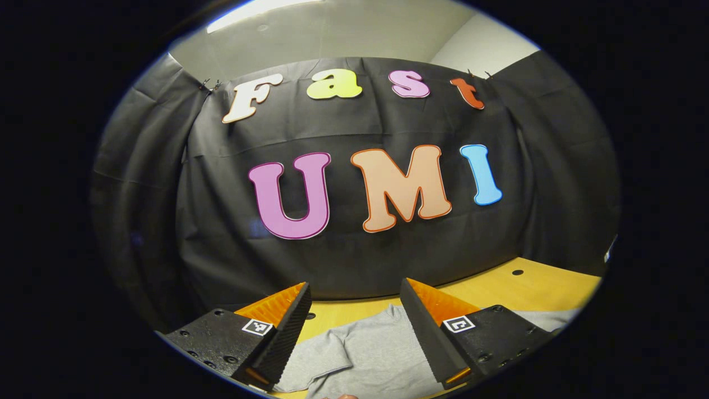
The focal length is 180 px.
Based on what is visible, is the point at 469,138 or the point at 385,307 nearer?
the point at 385,307

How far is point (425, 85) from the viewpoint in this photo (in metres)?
0.683

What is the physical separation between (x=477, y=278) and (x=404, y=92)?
3.223 ft

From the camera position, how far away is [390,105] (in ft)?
2.132

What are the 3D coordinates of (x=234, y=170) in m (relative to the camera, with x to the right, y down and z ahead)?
(-0.480, -0.136, 0.595)

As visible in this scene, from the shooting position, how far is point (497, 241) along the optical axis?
23.26 inches

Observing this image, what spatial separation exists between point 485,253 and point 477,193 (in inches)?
11.78

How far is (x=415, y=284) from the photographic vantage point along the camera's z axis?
12.6 cm

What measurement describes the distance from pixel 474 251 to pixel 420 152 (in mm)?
505

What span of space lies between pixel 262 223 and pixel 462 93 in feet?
3.949

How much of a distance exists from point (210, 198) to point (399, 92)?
97.3cm

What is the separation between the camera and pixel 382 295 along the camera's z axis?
59.3 cm

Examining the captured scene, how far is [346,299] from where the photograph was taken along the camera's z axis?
60.8 centimetres

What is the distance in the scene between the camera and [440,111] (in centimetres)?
66.3

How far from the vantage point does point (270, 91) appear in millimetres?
637

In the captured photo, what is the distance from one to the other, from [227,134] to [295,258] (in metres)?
0.671

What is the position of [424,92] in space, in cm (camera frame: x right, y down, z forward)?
(33.9, -59.4, 67.6)

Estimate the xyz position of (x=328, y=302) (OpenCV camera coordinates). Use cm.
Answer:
(-10.5, 47.5, 61.4)

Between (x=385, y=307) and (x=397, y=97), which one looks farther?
(x=397, y=97)

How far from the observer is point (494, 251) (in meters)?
0.590
